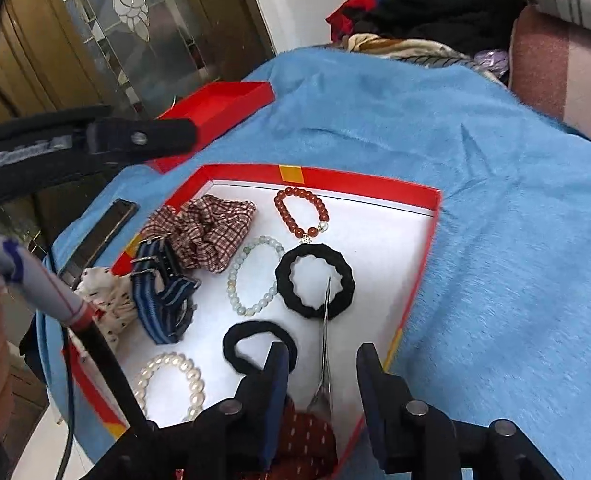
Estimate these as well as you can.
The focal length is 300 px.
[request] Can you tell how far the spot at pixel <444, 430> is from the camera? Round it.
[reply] Roughly 2 in from the viewpoint.
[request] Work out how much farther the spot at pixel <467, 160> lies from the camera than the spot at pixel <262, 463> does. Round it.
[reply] 8 in, approximately.
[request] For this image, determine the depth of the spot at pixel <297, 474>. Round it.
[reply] Somewhere near 4 in.
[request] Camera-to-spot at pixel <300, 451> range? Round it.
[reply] The depth is 4 in.
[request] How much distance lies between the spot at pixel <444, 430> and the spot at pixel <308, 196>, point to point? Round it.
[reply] ~9 in
